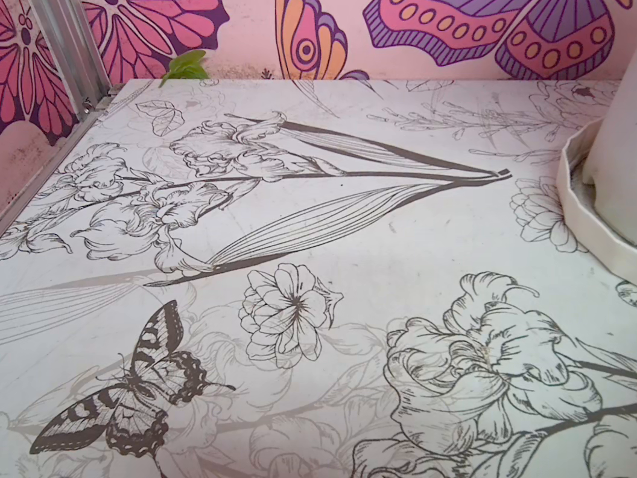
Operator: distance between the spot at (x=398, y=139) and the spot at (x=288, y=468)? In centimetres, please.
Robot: 24.3 cm.
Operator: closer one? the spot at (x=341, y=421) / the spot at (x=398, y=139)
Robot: The spot at (x=341, y=421).
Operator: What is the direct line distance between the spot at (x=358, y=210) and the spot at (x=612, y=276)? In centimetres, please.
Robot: 14.2 cm.
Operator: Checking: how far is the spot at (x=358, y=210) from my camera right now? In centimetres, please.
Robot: 27.3 cm.
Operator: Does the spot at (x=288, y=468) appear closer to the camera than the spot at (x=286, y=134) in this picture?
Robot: Yes.
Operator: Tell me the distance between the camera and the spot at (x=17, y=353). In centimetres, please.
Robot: 20.0 cm.
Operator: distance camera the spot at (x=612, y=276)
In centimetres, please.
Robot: 23.1 cm.
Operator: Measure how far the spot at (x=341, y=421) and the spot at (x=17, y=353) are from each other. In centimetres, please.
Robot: 17.4 cm.
